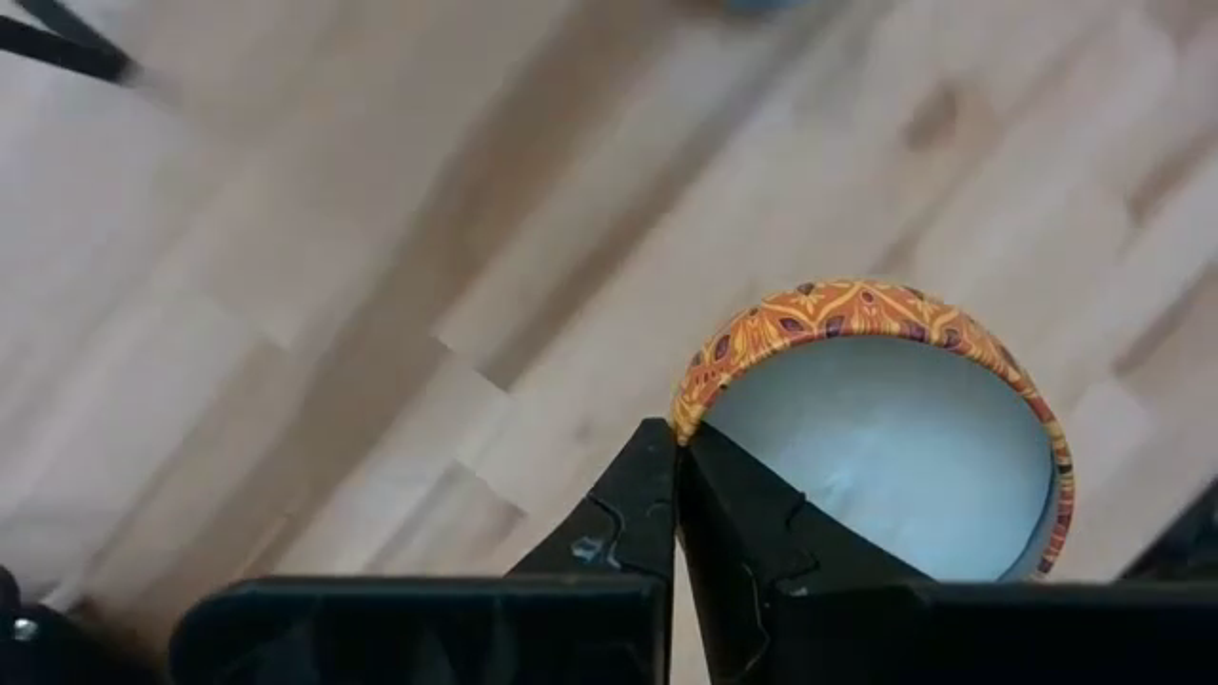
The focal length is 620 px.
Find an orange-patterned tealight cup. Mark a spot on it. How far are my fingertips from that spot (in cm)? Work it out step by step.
Where the fingertips would meet: pixel (670, 455), depth ~ 11.0 cm
Orange-patterned tealight cup: pixel (895, 415), depth ~ 10.4 cm
Forward = object depth - fingertip depth = 10.4 - 11.0 = -0.6 cm
Right of the fingertips ~ 3.8 cm
Down from the fingertips ~ -0.8 cm
Distance = sqrt(forward**2 + right**2 + down**2) = sqrt((-0.6)**2 + 3.8**2 + (-0.8)**2) = 3.9 cm
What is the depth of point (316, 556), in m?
0.290
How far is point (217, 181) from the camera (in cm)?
25.5
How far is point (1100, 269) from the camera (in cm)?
30.1
